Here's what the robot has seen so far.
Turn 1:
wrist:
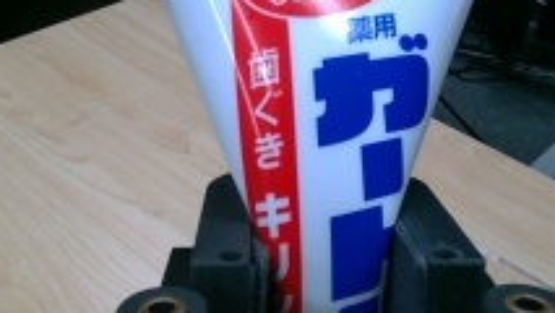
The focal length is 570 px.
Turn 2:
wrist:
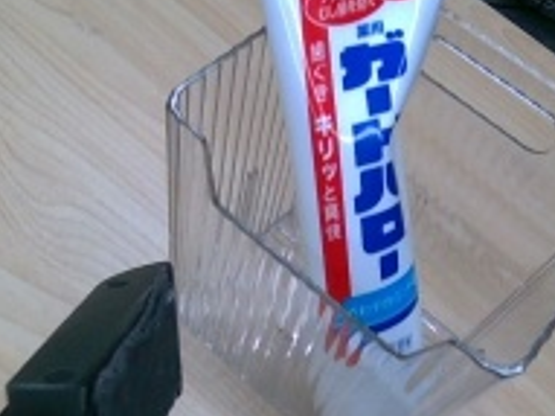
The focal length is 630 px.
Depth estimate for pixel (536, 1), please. 67.1 in.
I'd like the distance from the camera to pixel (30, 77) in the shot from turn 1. 19.7 in.
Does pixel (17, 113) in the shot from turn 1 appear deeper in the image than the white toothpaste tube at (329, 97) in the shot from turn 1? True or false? True.
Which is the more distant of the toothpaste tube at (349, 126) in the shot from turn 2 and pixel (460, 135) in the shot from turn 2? Pixel (460, 135) in the shot from turn 2.
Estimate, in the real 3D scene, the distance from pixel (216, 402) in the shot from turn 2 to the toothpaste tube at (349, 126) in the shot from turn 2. 4.3 in.
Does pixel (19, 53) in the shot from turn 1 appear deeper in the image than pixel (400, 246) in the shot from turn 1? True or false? True.
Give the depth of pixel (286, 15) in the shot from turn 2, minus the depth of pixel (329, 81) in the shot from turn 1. 3.7 in.
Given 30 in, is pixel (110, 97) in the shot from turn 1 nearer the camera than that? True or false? True.
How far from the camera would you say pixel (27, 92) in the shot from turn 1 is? 19.0 in.
